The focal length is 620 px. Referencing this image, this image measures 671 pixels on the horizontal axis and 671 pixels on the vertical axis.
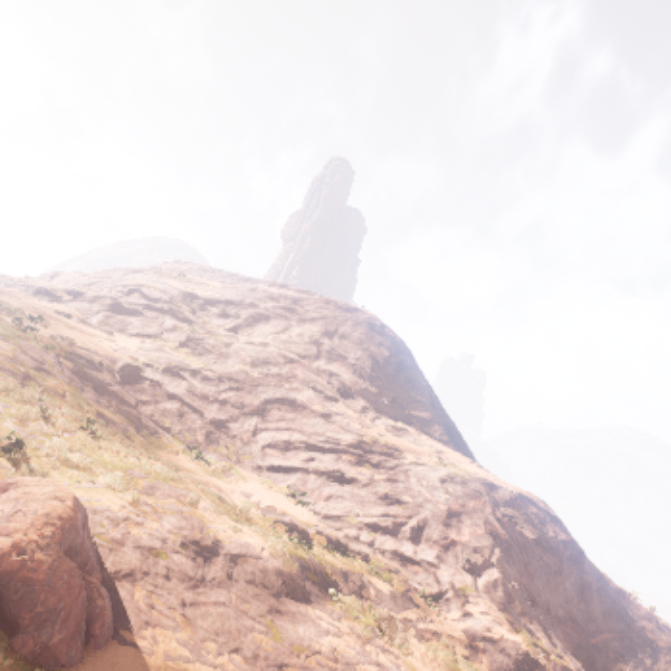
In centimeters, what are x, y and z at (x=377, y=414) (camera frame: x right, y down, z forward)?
(254, 544, 4190)

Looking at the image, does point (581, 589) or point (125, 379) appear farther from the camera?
point (581, 589)

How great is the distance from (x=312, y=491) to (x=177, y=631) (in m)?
14.4

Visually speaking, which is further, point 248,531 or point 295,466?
point 295,466

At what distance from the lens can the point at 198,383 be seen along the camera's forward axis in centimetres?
3241

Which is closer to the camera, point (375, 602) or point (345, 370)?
point (375, 602)

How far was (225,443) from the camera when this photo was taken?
1146 inches

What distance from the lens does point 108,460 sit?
61.5ft

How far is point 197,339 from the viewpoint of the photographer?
3808cm

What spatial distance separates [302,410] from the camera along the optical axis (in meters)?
34.8

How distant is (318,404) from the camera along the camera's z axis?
36922 millimetres

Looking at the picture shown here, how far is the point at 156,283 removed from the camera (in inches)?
1783

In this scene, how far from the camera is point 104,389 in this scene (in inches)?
1032

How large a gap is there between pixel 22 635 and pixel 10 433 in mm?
7375

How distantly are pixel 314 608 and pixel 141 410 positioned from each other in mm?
13149

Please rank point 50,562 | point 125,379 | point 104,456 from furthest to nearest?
point 125,379 → point 104,456 → point 50,562

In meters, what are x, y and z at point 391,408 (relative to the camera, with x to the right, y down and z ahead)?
(3.60, 5.31, 44.22)

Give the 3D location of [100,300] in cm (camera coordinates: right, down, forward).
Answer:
(-1524, -217, 3804)

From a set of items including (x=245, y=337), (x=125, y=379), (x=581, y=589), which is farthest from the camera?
(x=245, y=337)

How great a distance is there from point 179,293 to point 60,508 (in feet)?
113

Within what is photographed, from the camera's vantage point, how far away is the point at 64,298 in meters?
36.6

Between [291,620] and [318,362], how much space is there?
86.7ft

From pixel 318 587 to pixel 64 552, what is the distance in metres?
9.70
